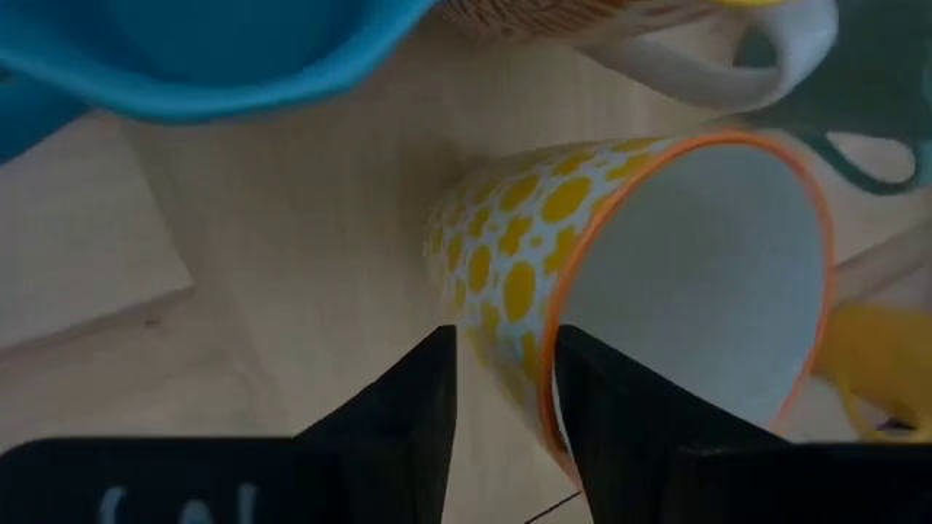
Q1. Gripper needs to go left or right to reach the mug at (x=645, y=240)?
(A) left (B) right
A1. (B)

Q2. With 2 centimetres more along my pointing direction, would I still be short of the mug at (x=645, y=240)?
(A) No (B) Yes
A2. (B)

